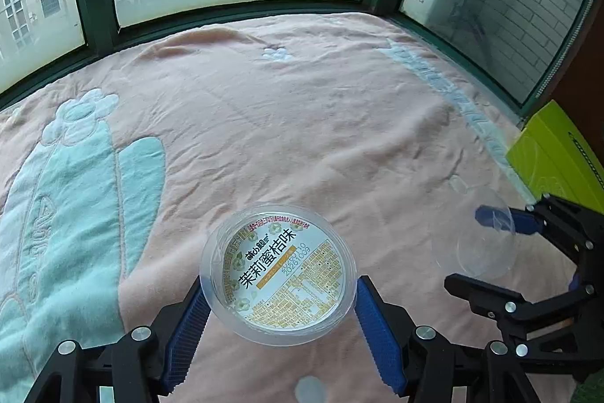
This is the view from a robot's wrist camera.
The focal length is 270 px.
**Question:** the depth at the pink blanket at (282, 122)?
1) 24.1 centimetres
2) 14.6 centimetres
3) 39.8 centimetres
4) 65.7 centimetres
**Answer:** 1

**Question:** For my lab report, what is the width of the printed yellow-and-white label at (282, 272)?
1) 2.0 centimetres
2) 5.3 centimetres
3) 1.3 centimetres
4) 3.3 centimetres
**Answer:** 2

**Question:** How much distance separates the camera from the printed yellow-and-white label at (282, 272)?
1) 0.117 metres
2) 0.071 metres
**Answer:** 1

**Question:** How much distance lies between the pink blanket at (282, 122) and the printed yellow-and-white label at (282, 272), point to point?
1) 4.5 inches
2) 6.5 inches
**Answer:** 2

